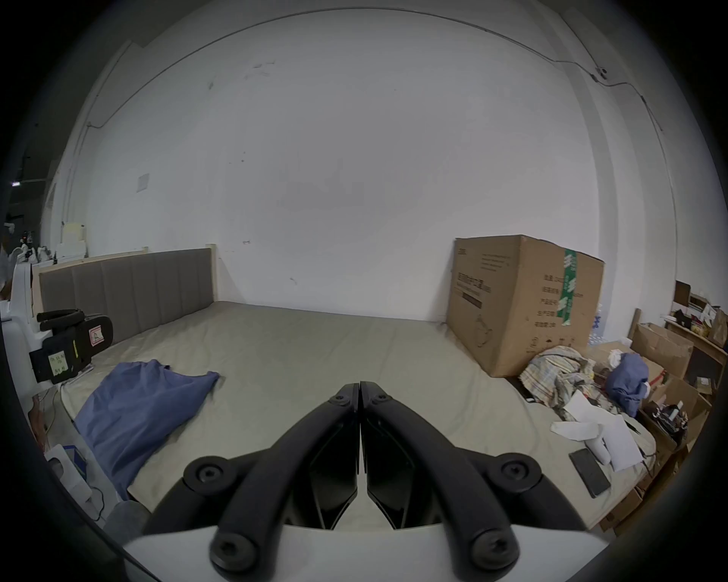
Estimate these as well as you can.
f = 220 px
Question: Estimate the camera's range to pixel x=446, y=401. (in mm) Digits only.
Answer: 521

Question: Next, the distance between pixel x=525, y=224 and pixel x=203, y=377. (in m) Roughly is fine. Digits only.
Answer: 1.71

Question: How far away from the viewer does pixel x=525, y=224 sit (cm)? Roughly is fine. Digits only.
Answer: 106

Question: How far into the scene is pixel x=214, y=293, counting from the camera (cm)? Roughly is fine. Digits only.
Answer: 124

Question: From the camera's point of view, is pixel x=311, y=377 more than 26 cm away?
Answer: yes

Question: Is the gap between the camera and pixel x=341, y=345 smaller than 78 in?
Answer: yes

